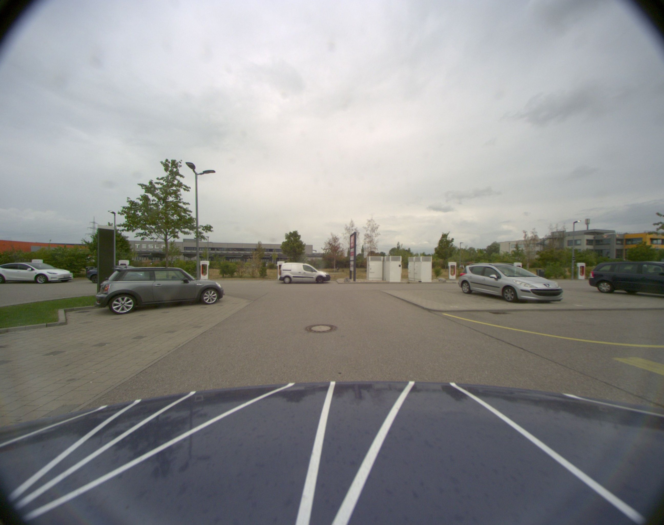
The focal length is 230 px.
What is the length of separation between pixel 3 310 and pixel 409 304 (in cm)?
1388

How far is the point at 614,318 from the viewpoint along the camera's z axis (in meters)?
7.01

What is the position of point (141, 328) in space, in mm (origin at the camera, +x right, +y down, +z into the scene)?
(-5083, 1672, 6168)

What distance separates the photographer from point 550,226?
4784cm

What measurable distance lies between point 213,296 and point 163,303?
1.56 meters

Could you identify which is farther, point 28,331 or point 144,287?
point 144,287

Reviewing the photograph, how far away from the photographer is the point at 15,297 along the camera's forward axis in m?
11.1

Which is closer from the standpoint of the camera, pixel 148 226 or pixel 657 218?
pixel 148 226

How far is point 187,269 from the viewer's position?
23.2m

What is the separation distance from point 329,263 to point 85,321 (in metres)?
38.5

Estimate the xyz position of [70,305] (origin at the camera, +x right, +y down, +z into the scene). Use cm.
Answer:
(-977, 149, 866)

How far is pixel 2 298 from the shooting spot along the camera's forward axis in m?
10.7

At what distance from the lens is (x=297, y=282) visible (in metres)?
21.0

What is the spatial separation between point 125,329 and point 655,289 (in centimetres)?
1993

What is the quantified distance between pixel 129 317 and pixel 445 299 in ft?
39.3

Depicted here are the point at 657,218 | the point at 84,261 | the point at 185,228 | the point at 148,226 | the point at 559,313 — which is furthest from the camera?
the point at 84,261

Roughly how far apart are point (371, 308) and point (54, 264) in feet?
102

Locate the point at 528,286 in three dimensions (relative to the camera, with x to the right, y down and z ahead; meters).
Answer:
(7.17, 0.79, 8.55)

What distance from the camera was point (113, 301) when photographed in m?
6.94

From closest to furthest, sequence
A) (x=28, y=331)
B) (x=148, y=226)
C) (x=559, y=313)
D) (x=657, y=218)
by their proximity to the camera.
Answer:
(x=28, y=331), (x=559, y=313), (x=148, y=226), (x=657, y=218)

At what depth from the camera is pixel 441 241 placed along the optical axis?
3316 cm

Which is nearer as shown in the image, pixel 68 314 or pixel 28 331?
pixel 28 331

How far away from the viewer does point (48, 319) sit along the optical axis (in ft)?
22.2
